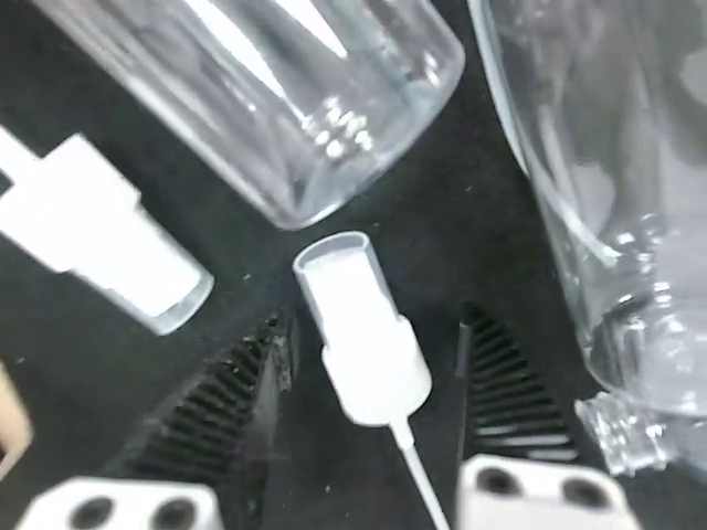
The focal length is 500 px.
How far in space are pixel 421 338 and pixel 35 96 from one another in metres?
0.106

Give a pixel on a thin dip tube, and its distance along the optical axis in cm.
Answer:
[363,348], 11.9 cm

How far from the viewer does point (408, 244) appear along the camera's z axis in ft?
0.406

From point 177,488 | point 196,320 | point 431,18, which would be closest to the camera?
point 177,488

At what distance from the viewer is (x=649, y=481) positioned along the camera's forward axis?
0.165m

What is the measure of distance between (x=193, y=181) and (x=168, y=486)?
0.064 metres

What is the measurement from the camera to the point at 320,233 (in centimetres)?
12.1

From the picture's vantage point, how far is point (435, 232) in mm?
123

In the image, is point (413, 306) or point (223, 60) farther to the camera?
point (413, 306)

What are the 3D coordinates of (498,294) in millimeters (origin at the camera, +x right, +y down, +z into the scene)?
(40, 9, 131)

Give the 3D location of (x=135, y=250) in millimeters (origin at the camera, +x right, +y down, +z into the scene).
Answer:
(-45, -2, 106)

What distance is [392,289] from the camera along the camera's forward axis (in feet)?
0.423

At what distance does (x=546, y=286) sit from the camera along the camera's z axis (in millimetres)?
130

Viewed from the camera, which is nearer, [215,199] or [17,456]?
[215,199]

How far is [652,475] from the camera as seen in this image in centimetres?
16.4

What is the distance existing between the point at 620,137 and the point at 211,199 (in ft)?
0.305

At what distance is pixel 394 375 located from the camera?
0.394ft

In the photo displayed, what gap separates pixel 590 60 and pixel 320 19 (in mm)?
57
